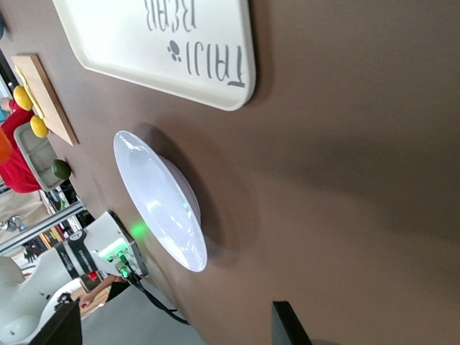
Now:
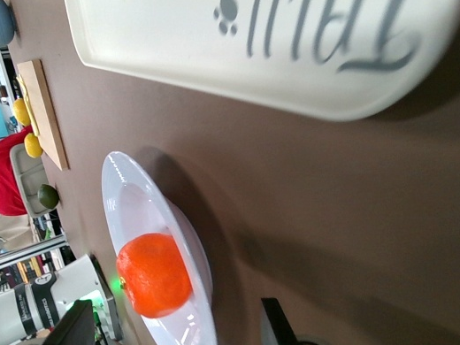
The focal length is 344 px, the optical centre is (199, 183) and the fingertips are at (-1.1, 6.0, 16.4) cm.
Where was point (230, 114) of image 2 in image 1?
[187, 103]
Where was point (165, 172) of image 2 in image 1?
[157, 139]
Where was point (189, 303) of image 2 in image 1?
[186, 222]
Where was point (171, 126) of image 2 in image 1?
[155, 109]
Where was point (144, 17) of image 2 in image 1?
[126, 43]
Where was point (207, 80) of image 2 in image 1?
[170, 85]
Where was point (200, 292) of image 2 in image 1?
[192, 216]
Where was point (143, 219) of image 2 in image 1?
[148, 173]
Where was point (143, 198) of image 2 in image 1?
[145, 158]
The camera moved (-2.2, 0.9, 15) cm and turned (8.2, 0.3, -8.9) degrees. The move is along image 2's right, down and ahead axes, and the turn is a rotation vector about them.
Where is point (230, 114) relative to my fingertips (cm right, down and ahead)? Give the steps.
Match in image 1: (187, 103)
Lens distortion: small
Corrected for the turn = (187, 103) rotated by (-8.2, -0.3, 8.9) degrees = (194, 152)
Parallax in y = 152 - 114 = 38 px
Pixels from centre = 152 - 183 = -31 px
Depth = (focal length × move down - pixels from centre × move ahead) / parallax = (344 × 0.9 - (-31) × 15) / 38 = (309.6 - (-465)) / 38 = 774.6 / 38 = 20.4 cm
Right of the camera = (x - centre x) × depth / focal length = (230 - 199) × 20.4 / 344 = 1.8 cm
Down from the camera = (y - centre y) × depth / focal length = (114 - 183) × 20.4 / 344 = -4.1 cm
From the fingertips = (right, down, depth) - fingertips = (1.8, -4.1, 20.4) - (-1.1, 6.0, 16.4) = (2.9, -10.1, 4.0) cm
Would the fingertips close on that exact spot? no
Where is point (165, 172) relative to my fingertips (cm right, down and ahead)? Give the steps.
Match in image 1: (157, 139)
Lens distortion: small, but the point shifts too little to triangulate reliably
Estimated depth ≈ 30.1 cm
Right of the camera = (x - centre x) × depth / focal length = (165 - 199) × 30.1 / 344 = -3.0 cm
Down from the camera = (y - centre y) × depth / focal length = (172 - 183) × 30.1 / 344 = -1.0 cm
From the fingertips = (right, down, depth) - fingertips = (-3.0, -1.0, 30.1) - (-1.1, 6.0, 16.4) = (-1.9, -7.0, 13.7) cm
Would the fingertips close on that exact spot? no
